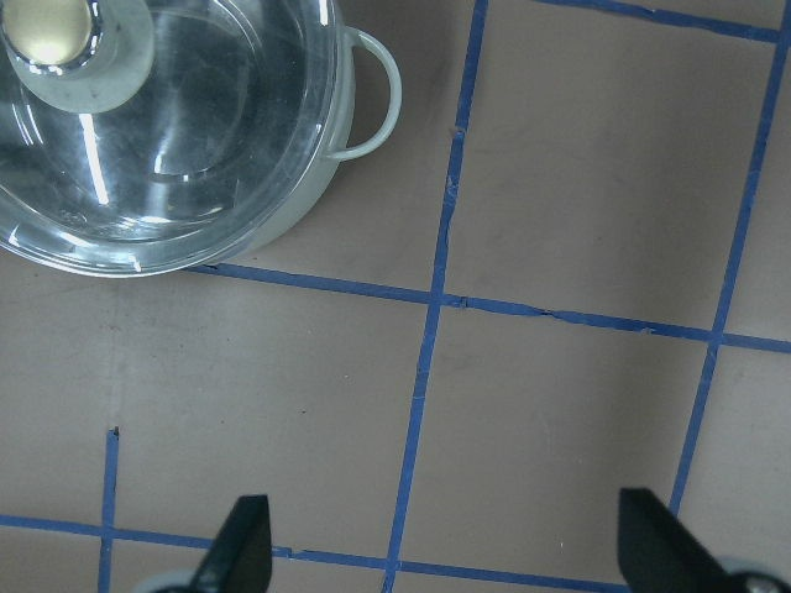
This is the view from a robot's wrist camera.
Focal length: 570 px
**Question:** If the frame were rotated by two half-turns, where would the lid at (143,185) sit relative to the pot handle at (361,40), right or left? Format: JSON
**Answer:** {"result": "left"}

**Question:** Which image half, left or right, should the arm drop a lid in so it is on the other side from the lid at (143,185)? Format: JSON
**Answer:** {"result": "right"}

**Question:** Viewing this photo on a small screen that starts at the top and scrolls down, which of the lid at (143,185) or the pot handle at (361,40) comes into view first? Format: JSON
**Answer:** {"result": "the pot handle"}

